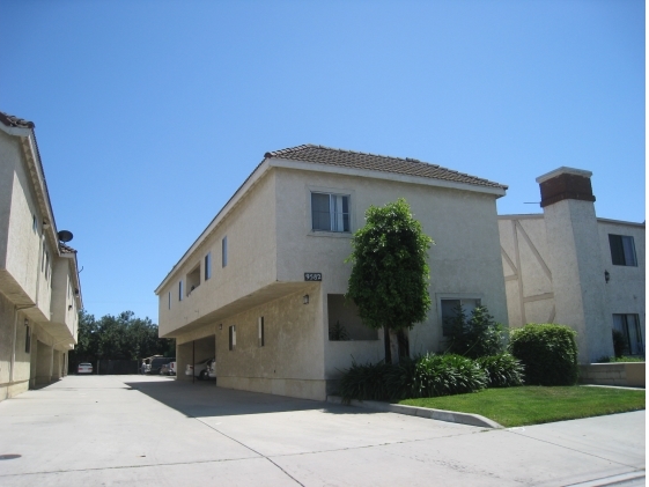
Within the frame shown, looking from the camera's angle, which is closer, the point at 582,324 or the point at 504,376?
the point at 504,376

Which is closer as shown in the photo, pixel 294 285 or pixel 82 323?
pixel 294 285

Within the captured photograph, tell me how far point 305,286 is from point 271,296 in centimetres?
244

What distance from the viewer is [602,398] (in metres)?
11.3

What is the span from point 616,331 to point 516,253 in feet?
14.0

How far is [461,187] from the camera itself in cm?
1753

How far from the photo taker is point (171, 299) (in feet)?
112

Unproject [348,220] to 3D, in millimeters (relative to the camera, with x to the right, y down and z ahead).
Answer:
(688, -657, 15739)

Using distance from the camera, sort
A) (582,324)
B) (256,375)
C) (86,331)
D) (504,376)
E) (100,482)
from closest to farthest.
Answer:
1. (100,482)
2. (504,376)
3. (582,324)
4. (256,375)
5. (86,331)

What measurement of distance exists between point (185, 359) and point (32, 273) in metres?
23.7

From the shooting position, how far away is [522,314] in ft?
67.4

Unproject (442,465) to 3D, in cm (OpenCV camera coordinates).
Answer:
(144, 270, 676)

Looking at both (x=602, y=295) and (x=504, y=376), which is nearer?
(x=504, y=376)

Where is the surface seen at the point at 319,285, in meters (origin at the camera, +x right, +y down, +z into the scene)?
(-0.13, 1.12, 14.87)

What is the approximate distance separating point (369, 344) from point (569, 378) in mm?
5573

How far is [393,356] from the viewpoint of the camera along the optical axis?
14535 mm

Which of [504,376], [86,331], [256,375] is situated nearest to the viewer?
[504,376]

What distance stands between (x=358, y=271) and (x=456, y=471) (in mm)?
7834

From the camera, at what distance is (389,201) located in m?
16.4

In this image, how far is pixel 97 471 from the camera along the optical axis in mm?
6405

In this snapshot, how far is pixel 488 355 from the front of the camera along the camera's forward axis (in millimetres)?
15208

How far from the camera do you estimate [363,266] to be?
45.8 ft

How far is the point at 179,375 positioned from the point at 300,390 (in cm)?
2506
